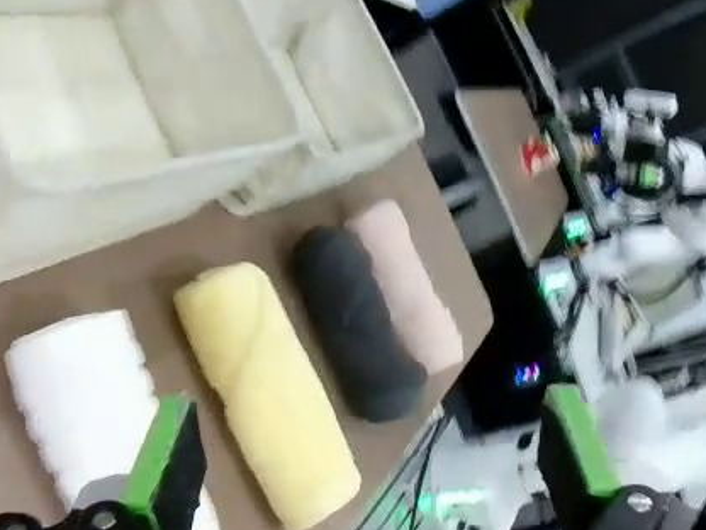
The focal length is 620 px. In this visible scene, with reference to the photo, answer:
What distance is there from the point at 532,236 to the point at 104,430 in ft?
6.09

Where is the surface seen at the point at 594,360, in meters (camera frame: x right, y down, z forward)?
(0.893, 0.362, 2.143)

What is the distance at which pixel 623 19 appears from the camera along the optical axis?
12.625 ft

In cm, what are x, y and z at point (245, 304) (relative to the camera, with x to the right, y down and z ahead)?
(-8.2, 3.1, 46.1)

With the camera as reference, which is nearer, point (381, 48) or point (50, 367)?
point (50, 367)

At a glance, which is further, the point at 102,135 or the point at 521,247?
the point at 521,247

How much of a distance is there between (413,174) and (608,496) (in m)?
0.93

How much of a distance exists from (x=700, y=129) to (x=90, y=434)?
4.47 metres

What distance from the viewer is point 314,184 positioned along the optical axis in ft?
2.20

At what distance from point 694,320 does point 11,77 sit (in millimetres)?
4443

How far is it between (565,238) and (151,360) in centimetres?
223.5

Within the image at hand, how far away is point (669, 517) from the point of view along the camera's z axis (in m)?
0.09

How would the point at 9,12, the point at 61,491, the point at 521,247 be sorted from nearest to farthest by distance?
the point at 61,491 < the point at 9,12 < the point at 521,247

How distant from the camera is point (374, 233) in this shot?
0.72 metres

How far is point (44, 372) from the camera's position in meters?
0.31

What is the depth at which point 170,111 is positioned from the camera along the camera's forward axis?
1.739ft

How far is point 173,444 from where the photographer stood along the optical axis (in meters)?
0.12

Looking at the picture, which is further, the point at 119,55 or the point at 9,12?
the point at 119,55

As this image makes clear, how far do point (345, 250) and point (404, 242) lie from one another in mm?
143

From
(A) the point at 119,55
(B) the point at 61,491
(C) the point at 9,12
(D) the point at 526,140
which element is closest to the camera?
(B) the point at 61,491

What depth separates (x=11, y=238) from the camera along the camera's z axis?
0.969ft

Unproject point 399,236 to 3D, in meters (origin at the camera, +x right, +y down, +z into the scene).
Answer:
(0.055, -0.033, 0.725)

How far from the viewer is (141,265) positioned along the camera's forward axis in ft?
1.55
